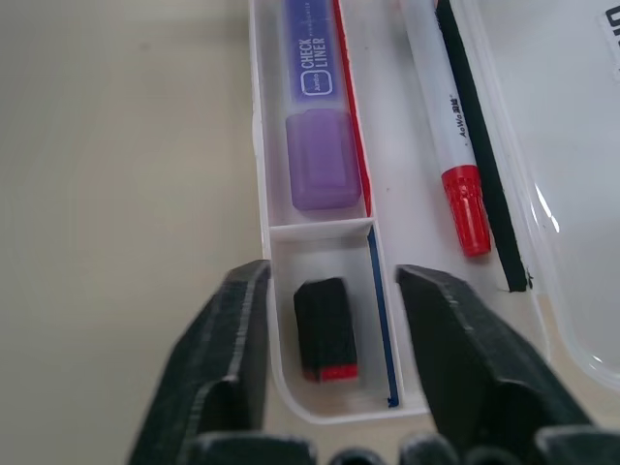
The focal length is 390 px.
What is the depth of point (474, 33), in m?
0.159
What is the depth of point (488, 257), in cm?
13.8
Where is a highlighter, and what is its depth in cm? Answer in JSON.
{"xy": [318, 146], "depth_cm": 14.1}
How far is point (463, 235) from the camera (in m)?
0.137
